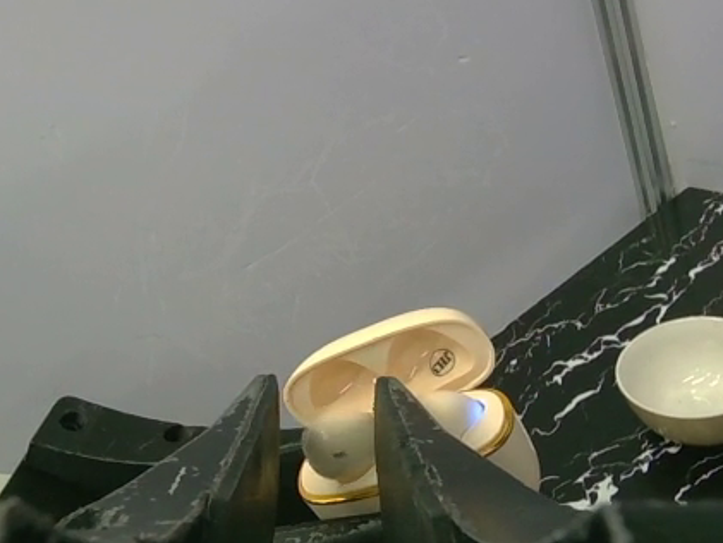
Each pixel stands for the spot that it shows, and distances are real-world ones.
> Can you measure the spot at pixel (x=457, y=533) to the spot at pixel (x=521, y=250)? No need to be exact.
Measured point to point, the spot at pixel (x=457, y=533) and the spot at pixel (x=521, y=250) are 30 in apart.
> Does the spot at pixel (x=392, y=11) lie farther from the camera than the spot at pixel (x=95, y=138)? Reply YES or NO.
YES
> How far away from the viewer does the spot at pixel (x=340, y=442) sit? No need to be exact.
The estimated depth of the spot at pixel (x=340, y=442) from the camera is 6 in.
